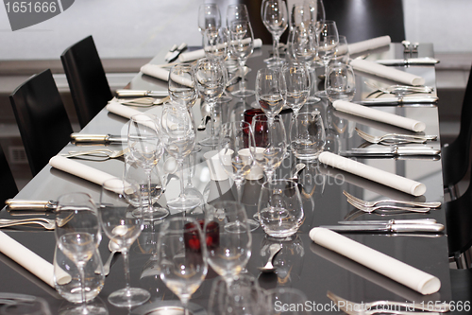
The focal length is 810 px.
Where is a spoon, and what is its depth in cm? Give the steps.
Pixel: (109, 261)
Edges: (105, 274), (114, 242)
Span in the image = sqrt((114 - 105)**2 + (274 - 242)**2) = 33 px
Actual span ~ 5.9 cm
Distance from the camera = focal length * actual span / span in the image = 810 * 5.9 / 33 = 144.8 cm
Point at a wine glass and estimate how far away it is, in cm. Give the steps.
Pixel: (122, 233)
Edges: (116, 179), (130, 306)
Span in the image = sqrt((130 - 116)**2 + (306 - 179)**2) = 128 px
Actual span ~ 20.8 cm
Distance from the camera = focal length * actual span / span in the image = 810 * 20.8 / 128 = 131.6 cm
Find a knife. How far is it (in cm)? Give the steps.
Pixel: (387, 228)
Edges: (320, 226), (443, 228)
Span in the image = sqrt((443 - 320)**2 + (228 - 226)**2) = 123 px
Actual span ~ 22.1 cm
Distance from the camera = focal length * actual span / span in the image = 810 * 22.1 / 123 = 145.5 cm
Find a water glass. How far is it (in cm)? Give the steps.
Pixel: (280, 208)
Edges: (279, 180), (281, 236)
Span in the image = sqrt((281 - 279)**2 + (236 - 180)**2) = 56 px
Actual span ~ 10.1 cm
Distance from the camera = focal length * actual span / span in the image = 810 * 10.1 / 56 = 146.1 cm
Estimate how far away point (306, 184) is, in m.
1.657
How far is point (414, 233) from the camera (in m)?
1.458
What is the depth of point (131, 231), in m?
1.308
